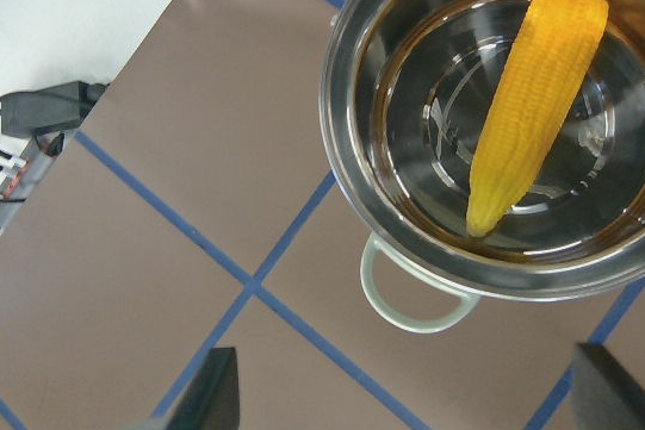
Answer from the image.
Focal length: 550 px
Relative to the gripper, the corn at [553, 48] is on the right.
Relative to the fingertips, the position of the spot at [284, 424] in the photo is lower.
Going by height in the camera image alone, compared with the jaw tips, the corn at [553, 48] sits higher.
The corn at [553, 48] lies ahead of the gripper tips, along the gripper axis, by 20.5cm.
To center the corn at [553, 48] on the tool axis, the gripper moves 11.4cm to the right and 10.9cm up.
